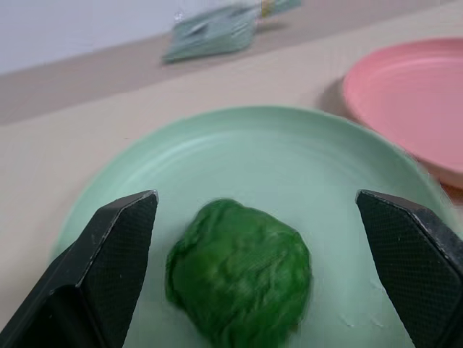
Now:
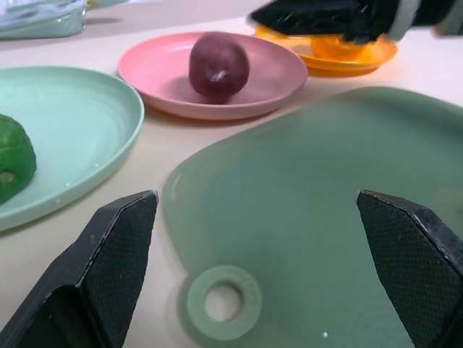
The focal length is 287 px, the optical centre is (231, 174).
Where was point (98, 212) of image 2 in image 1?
on the gripper
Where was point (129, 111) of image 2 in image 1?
[384, 181]
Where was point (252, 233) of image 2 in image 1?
out of view
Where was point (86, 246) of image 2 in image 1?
on the gripper
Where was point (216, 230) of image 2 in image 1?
out of view
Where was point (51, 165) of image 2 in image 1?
hidden
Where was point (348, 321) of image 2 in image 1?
out of view
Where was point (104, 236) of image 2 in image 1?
on the gripper
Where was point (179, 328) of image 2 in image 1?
out of view
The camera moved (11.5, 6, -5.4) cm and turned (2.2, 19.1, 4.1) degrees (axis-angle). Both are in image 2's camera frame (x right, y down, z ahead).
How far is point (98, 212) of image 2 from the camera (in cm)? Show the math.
Match in image 1: it moves with the camera, so can't triangulate
Estimated depth ~ 7.6 cm
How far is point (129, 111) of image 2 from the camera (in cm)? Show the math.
Match in image 1: (384, 181)
Lens distortion: small
Corrected for the turn = (384, 181) rotated by (-2.2, -19.1, -4.1) degrees = (277, 184)
Shift in x = 277 - 129 = 148 px
Pixels from centre = 277 - 231 = 46 px
Depth = (focal length * move right - pixels from centre * move ahead) / shift = (287 * 11.5 - 46 * (-5.4)) / 148 = (3300.5 - (-248.4)) / 148 = 3548.9 / 148 = 24.0 cm
